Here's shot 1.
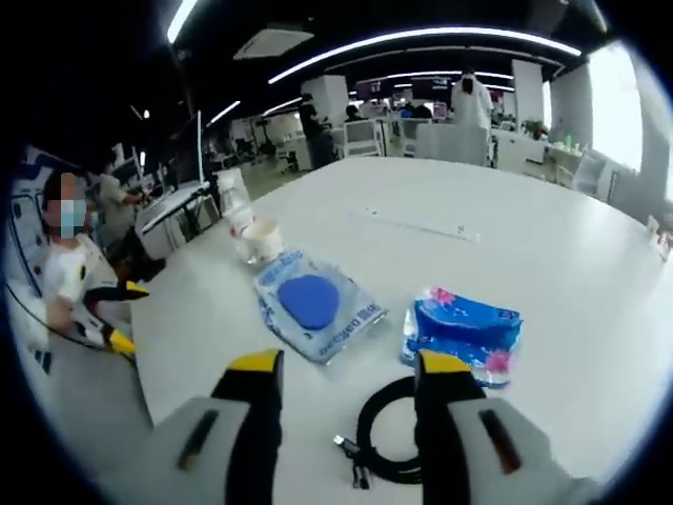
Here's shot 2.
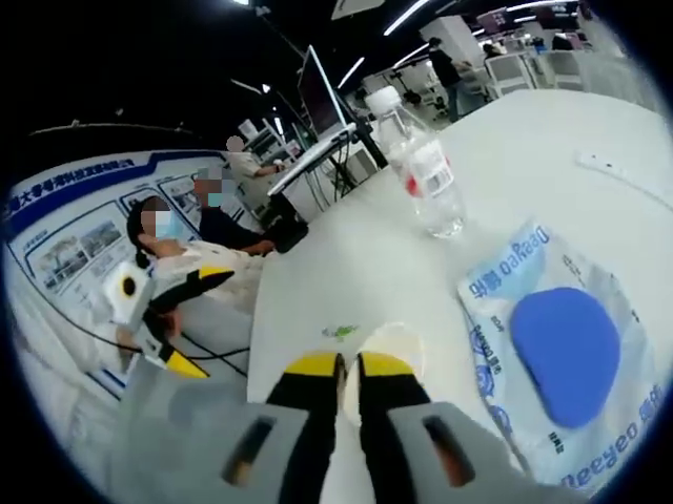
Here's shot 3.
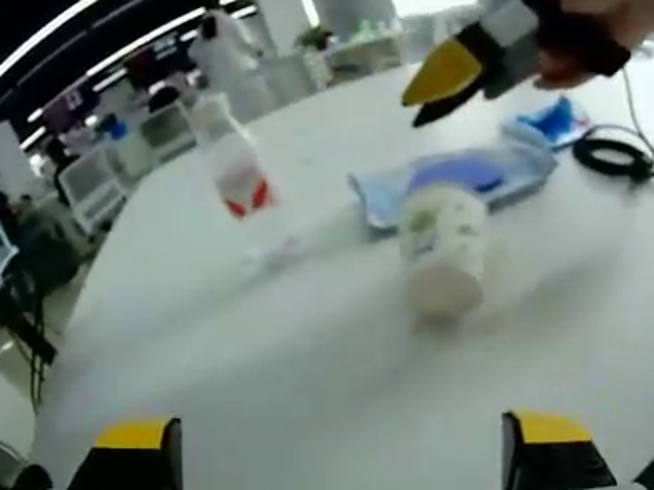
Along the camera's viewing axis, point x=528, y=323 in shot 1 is 20.3 cm out.
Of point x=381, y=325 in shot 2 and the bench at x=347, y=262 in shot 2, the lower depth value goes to point x=381, y=325 in shot 2.
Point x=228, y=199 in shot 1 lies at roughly 35.2 cm from the camera.
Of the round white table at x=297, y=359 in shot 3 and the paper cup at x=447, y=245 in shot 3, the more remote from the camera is the round white table.
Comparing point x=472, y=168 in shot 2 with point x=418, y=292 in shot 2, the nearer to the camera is point x=418, y=292 in shot 2.
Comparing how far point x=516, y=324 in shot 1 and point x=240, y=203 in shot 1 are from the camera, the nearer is point x=516, y=324 in shot 1.
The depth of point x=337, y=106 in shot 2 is 42.5 cm.
